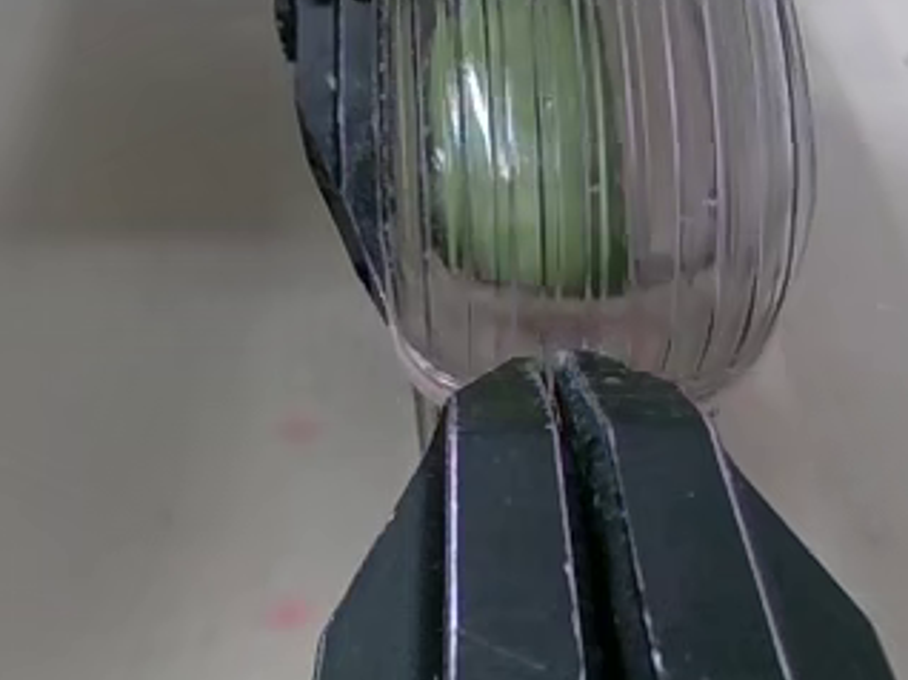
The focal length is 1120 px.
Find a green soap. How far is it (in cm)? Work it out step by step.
Location: (521, 152)
Opposite edges: (428, 135), (617, 127)
Size in pixels = sqrt((617 - 428)^2 + (135 - 127)^2) = 189 px
True size: about 2.1 cm
Depth = focal length * true size / size in pixels = 1120 * 2.1 / 189 = 12.4 cm
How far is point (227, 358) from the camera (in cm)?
20.7
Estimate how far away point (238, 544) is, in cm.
18.3
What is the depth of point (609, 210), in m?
0.122
